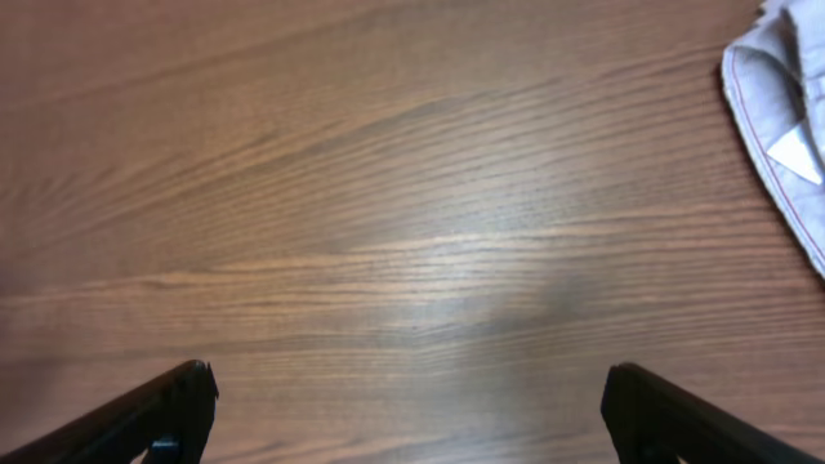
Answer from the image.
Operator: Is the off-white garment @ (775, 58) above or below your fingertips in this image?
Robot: Above.
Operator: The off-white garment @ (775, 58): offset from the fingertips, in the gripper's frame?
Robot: 25.1cm to the right, 6.0cm up, 23.9cm forward.
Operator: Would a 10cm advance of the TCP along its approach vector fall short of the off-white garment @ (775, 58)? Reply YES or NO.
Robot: YES.
